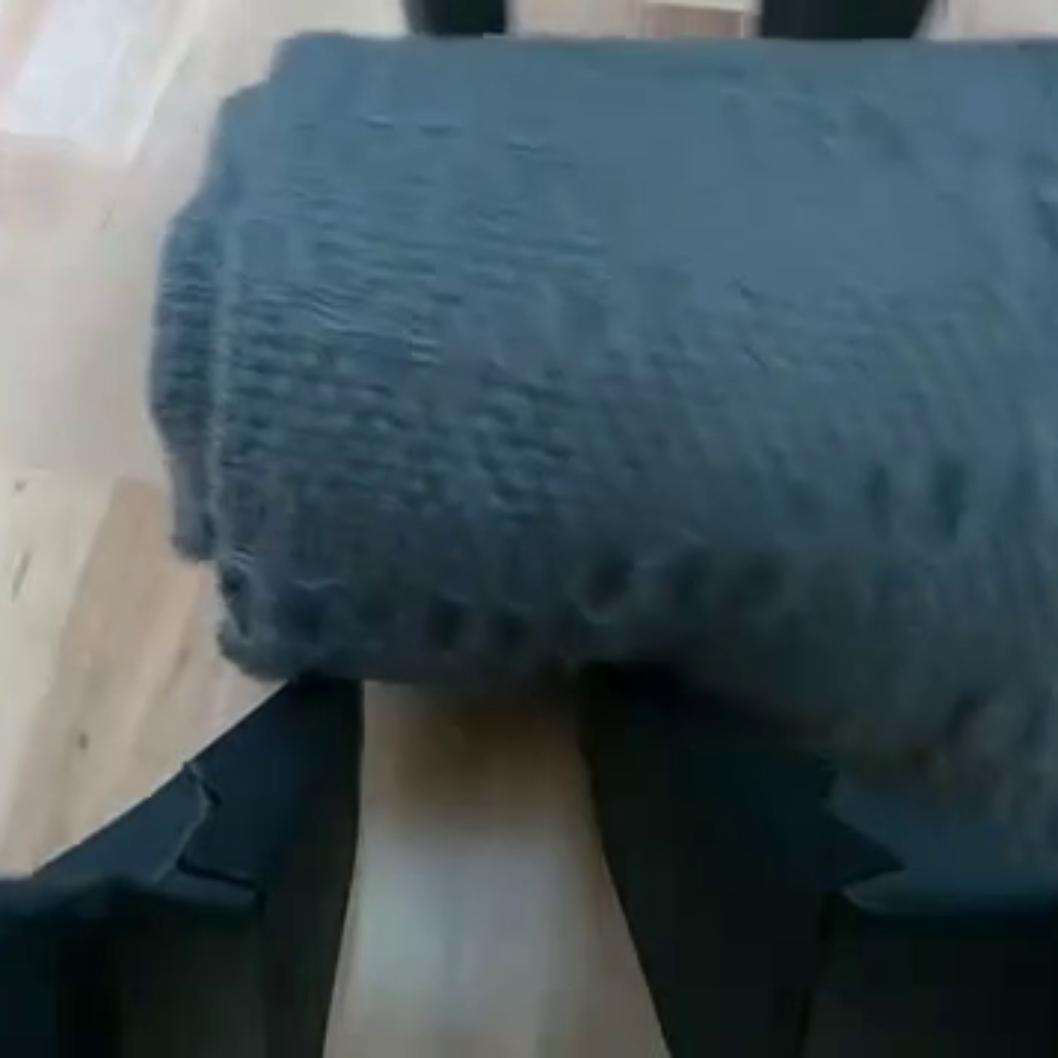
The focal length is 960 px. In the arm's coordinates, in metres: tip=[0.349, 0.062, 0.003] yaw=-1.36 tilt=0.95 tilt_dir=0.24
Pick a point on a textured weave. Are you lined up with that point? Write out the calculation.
Textured weave: at (766, 363)
Going straight down, the gripper lands at: (485, 701)
Gap right in the image ≈ 0.023 m
Gap up in the image ≈ 0.011 m
Image right, in the arm's axes = (cos(yaw), sin(yaw)) = (cos(-1.36), sin(-1.36)) = (0.209, -0.978)
Image up, in the arm's axes = (-sin(yaw), cos(yaw)) = (0.978, 0.209)
Move = gap right × image right + gap up × image up = 0.023 × (0.209, -0.978) + 0.011 × (0.978, 0.209) = (0.016, -0.020) m
Goal = tip + move = (0.349, 0.062) + (0.016, -0.020) = (0.365, 0.042) m
Length of the move = √(0.016² + (-0.020)²) = 0.026 m
Lined up (within 0.02 m)? 0.026 ≥ 0.02, so no
